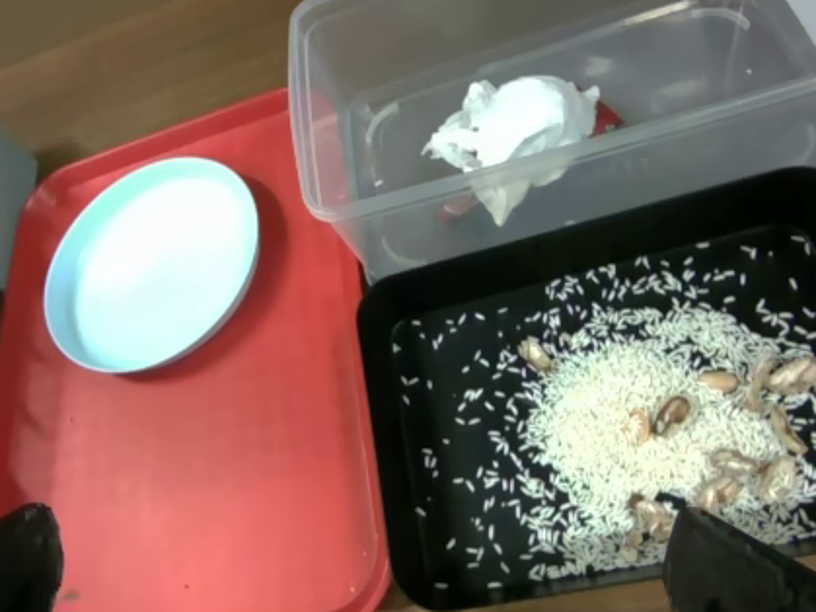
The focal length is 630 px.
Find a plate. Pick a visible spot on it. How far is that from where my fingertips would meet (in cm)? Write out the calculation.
Where the fingertips would meet: pixel (360, 536), depth ≈ 9.5 cm
Plate: pixel (152, 264), depth ≈ 49.6 cm
Ahead = object depth - fingertip depth = 49.6 - 9.5 = 40.1 cm
Right of the fingertips ≈ -16.4 cm
Down from the fingertips ≈ -6.6 cm
Straight-line distance = √(ahead² + right² + down²) = √(40.1² + (-16.4)² + (-6.6)²) = 43.8 cm
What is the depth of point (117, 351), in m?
0.462
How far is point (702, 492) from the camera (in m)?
0.314
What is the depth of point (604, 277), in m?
0.380
